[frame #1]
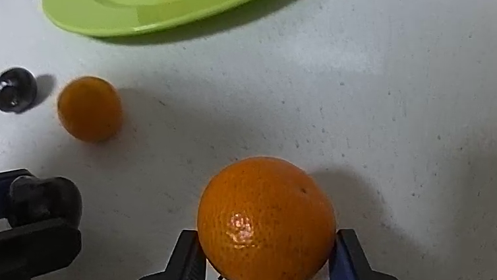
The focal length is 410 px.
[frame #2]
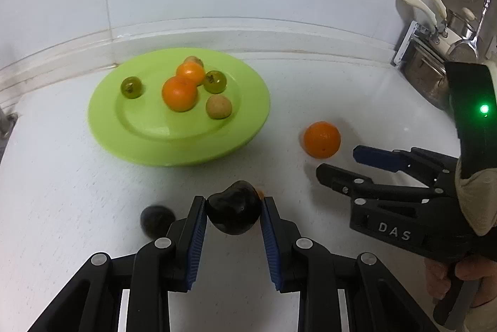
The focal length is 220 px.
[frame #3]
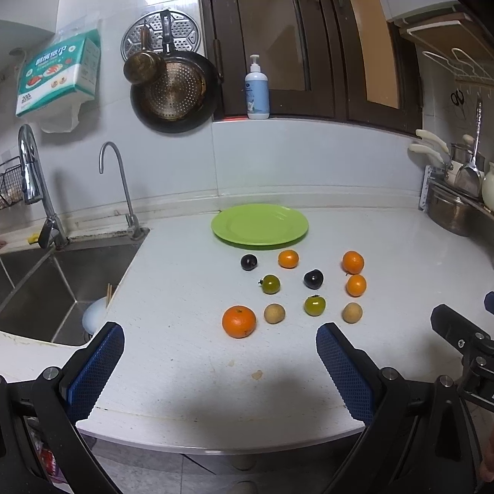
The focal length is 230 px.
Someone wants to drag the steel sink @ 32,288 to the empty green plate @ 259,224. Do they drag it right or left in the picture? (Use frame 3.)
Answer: Right.
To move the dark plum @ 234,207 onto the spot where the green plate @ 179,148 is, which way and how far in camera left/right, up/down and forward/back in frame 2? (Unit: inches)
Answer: Left: 2.0 inches, up: 1.2 inches and forward: 3.7 inches.
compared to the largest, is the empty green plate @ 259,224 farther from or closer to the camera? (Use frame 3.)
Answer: Farther.
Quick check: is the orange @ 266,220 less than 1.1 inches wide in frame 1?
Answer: Nope.
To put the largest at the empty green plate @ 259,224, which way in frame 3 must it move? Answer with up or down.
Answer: Up.
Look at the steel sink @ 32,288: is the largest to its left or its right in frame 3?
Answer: Right.
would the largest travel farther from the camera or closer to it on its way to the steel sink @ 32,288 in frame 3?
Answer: Farther.
